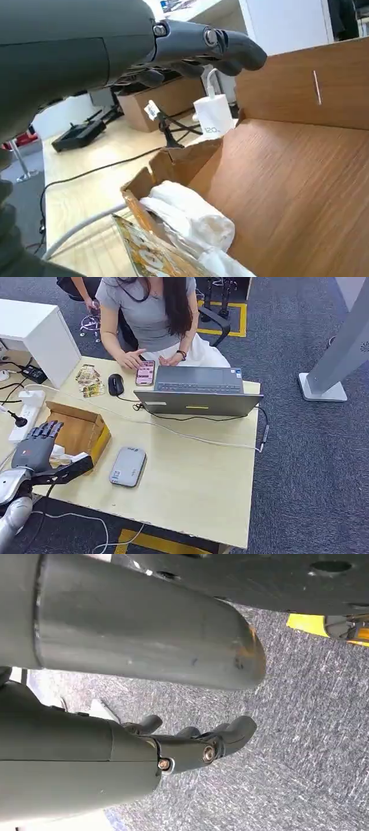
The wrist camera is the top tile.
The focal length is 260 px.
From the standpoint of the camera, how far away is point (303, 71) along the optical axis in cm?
17.3

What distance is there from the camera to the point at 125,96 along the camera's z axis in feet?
2.43

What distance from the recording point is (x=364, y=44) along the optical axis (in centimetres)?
13.2

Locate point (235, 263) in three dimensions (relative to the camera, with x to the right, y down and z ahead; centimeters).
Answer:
(2.8, 6.8, 14.1)

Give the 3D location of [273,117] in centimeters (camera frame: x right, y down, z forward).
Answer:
(7.5, -1.8, 21.9)

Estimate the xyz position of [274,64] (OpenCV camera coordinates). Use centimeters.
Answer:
(6.6, -5.4, 19.1)

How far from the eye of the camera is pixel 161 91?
71.1cm

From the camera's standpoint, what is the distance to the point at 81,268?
242 millimetres

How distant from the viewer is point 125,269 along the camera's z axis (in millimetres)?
227

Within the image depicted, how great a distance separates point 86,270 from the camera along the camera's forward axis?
0.24 metres

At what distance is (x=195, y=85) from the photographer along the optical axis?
766 millimetres

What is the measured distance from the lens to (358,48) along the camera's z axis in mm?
136
